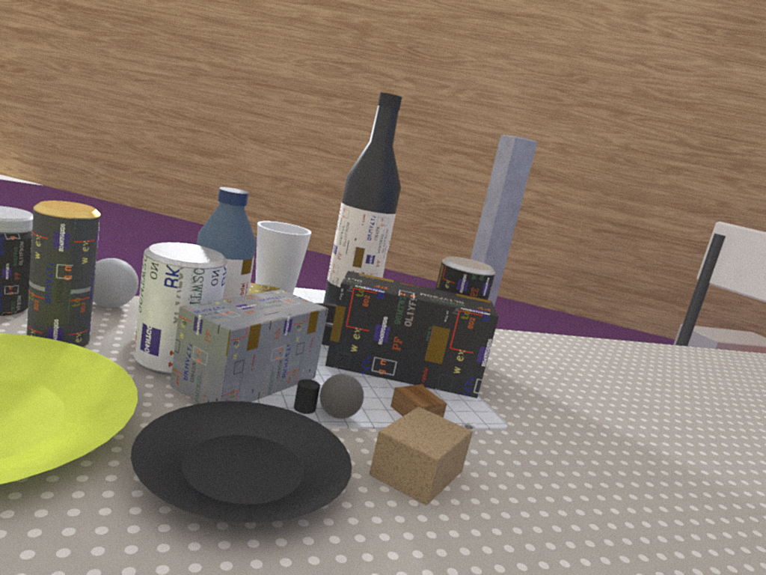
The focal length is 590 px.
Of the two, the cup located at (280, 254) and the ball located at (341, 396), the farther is the cup.
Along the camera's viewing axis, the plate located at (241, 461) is 16.9 inches out.
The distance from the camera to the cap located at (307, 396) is 20.5 inches.
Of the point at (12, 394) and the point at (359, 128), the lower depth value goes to the point at (12, 394).
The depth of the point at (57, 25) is 165.6 inches.
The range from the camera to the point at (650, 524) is 18.5 inches.
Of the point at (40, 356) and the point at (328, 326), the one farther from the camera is the point at (328, 326).
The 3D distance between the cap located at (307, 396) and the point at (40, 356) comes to 9.0 inches.
